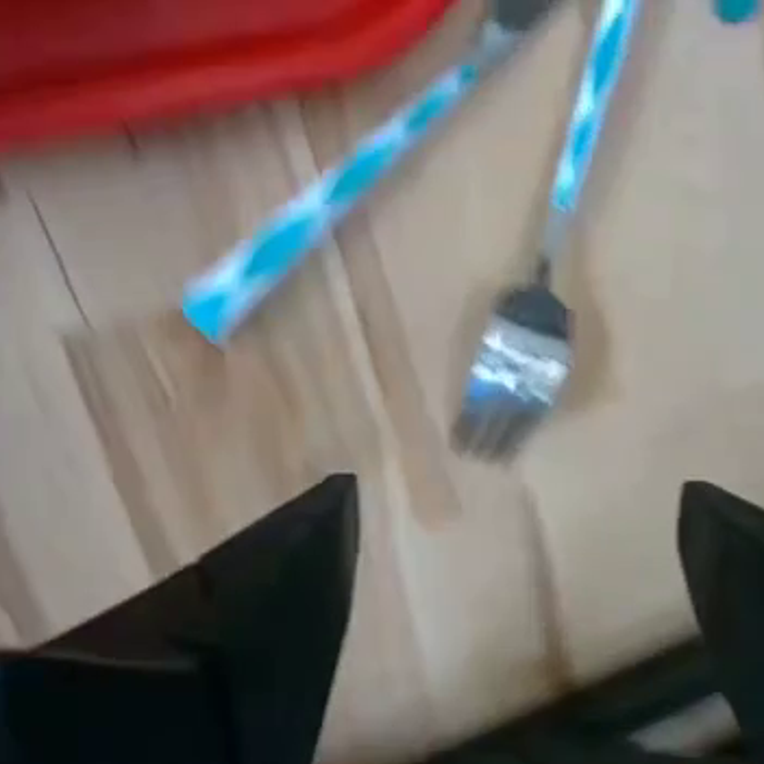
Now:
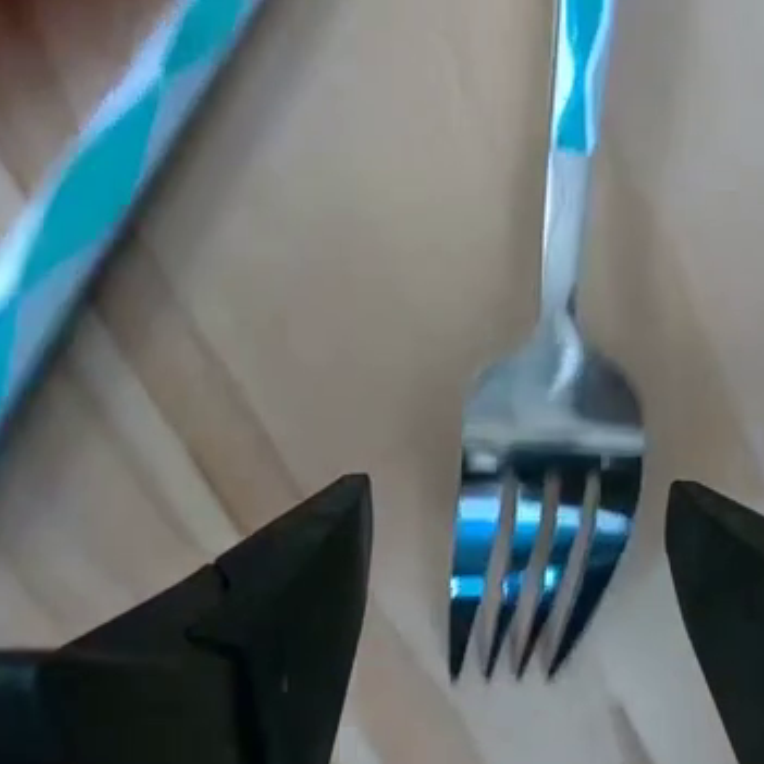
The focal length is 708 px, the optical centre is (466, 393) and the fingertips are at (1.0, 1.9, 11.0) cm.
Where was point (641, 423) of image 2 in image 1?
[570, 339]
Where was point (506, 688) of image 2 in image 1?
[471, 466]
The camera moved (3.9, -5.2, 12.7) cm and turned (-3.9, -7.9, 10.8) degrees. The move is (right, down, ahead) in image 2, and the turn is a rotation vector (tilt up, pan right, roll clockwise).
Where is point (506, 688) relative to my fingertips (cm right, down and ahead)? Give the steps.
Same point in image 1: (471, 466)
Lens distortion: small
With the camera's turn undone = (471, 466) rotated by (3.9, 7.9, -10.8) degrees = (578, 407)
Shift in y = 407 − 688 = -281 px
Pixels from centre = 407 − 393 = 14 px
Depth = (focal length × move down − pixels from centre × move ahead) ÷ shift = (708 × (-5.2) − 14 × 12.7) ÷ (-281) = (-3681.6 − 177.8) ÷ (-281) = -3859.4 ÷ (-281) = 13.7 cm
Right of the camera = (x − centre x) × depth ÷ focal length = (506 − 466) × 13.7 ÷ 708 = 0.8 cm
Down from the camera = (y − centre y) × depth ÷ focal length = (688 − 393) × 13.7 ÷ 708 = 5.7 cm
Offset = (right, down, depth) − fingertips = (0.8, 5.7, 13.7) − (1.0, 1.9, 11.0) = (-0.2, 3.8, 2.7) cm
Between the fingers? no
